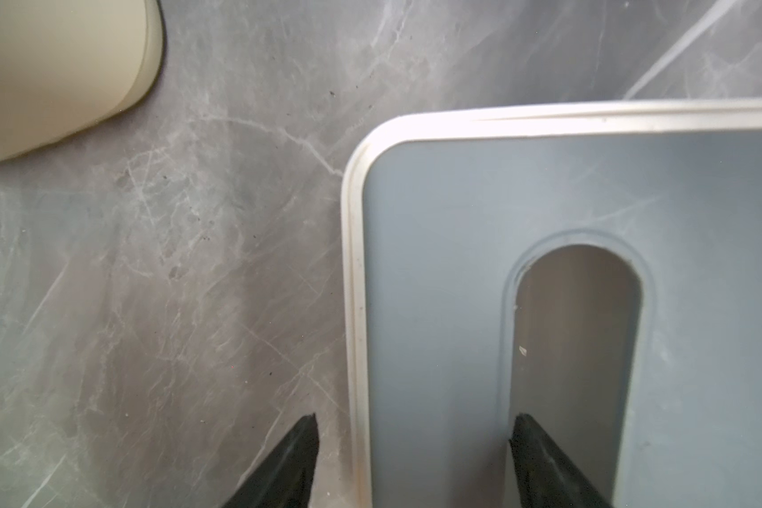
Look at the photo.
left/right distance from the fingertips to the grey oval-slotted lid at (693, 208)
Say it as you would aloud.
Right by three inches
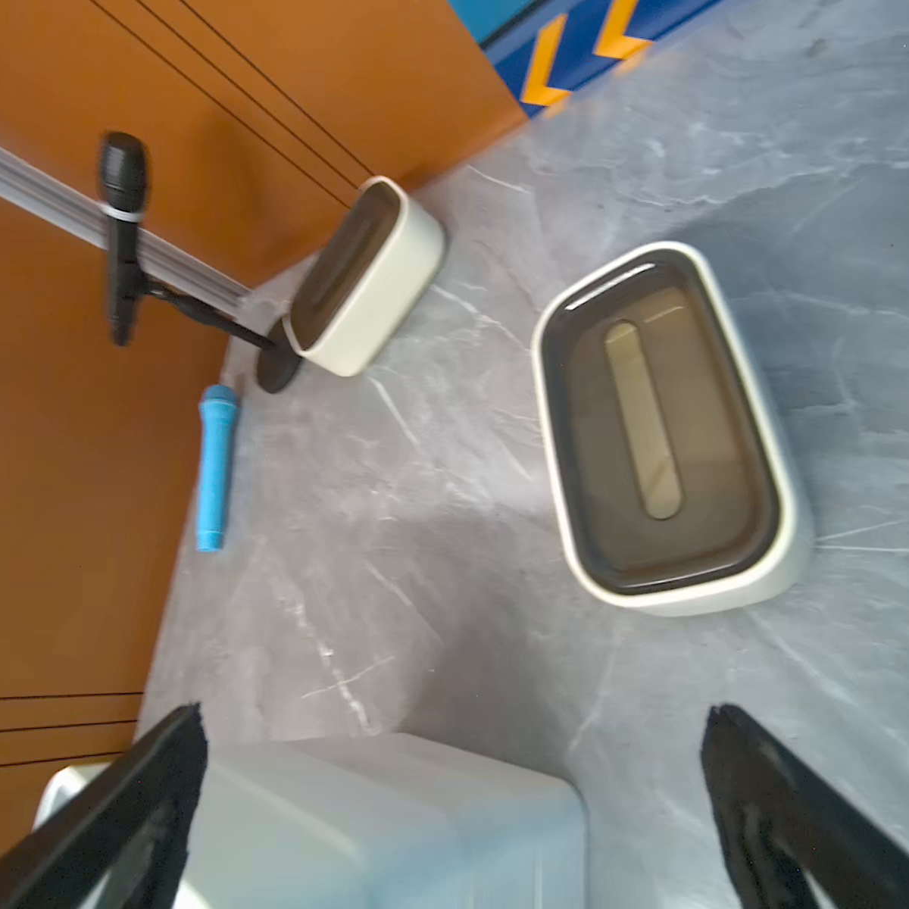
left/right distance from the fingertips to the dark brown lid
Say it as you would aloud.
Right by five inches
